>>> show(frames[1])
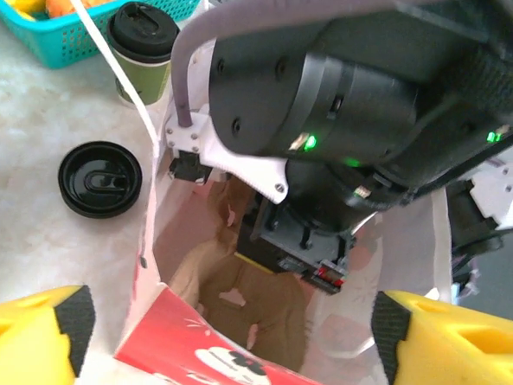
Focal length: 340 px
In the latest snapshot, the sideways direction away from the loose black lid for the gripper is right.
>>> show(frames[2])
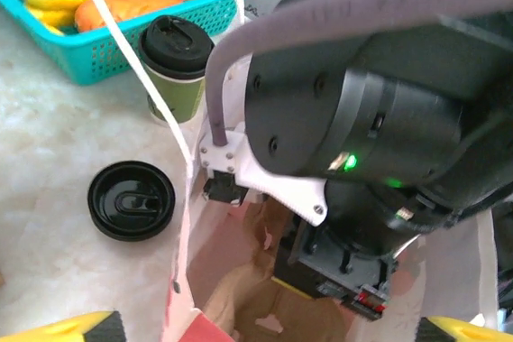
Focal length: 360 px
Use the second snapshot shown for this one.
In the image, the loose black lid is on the left.
